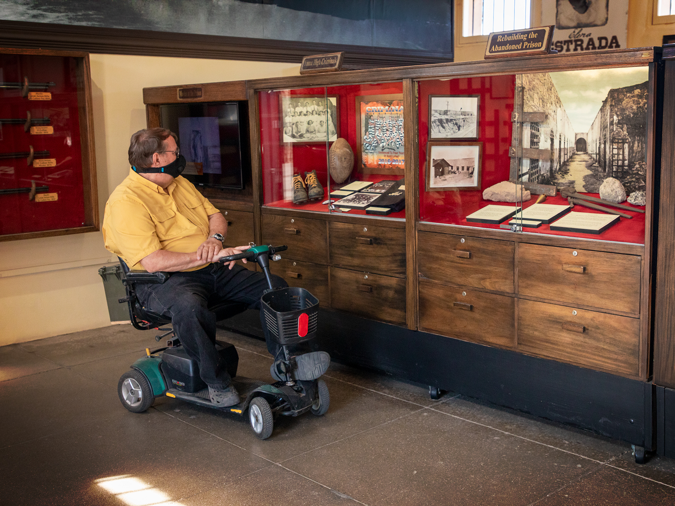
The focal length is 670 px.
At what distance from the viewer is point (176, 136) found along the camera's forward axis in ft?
16.7

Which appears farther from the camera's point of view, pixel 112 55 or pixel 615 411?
pixel 112 55

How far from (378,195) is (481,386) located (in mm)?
1260

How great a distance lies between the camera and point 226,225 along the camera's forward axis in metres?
3.92

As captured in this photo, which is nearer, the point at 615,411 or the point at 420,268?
the point at 615,411

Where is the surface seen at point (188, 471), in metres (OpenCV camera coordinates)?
(-0.63, 0.93, 2.87)

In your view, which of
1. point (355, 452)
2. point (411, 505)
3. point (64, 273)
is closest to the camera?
point (411, 505)

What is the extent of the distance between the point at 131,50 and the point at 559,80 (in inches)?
137

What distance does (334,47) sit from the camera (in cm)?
637

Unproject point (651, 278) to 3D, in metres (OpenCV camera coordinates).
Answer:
(1.28, 0.11, 2.71)

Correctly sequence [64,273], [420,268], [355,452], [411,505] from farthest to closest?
[64,273], [420,268], [355,452], [411,505]

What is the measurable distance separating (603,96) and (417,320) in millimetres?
1477

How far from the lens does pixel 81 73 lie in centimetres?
471

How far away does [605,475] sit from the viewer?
270cm

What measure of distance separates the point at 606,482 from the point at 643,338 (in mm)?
598

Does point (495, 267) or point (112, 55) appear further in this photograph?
point (112, 55)

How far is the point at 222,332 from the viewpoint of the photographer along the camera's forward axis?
497cm

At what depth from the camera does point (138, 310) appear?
136 inches

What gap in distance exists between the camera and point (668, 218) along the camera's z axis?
2.63 m

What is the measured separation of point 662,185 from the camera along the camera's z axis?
2.62 meters

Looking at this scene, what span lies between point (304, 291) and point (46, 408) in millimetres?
1568

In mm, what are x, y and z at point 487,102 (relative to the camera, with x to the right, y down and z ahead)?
(741, -740, 3284)

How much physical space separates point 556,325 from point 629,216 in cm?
58
